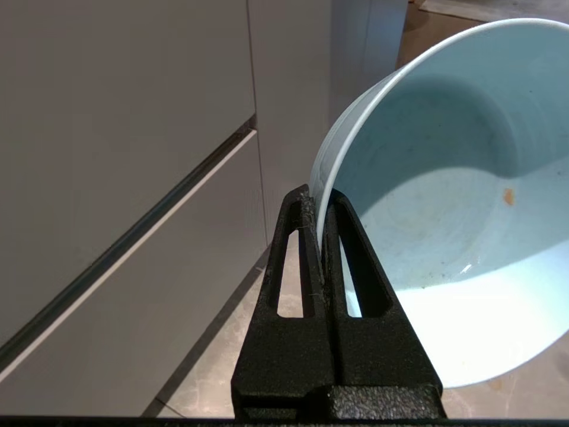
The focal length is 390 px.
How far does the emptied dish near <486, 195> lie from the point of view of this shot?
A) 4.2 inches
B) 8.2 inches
B)
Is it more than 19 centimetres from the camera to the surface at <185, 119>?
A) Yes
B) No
A)
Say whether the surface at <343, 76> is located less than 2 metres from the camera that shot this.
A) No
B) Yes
B)
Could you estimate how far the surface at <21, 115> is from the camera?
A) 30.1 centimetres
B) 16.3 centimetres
A)
